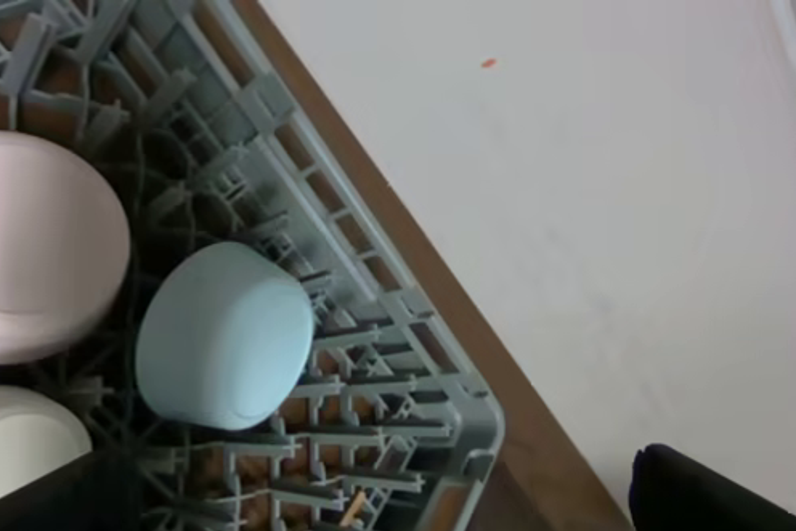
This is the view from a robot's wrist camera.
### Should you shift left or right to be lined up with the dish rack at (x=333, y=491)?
Left, as far as I can tell.

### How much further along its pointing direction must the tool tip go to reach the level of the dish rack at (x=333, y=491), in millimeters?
Something like 190 millimeters.

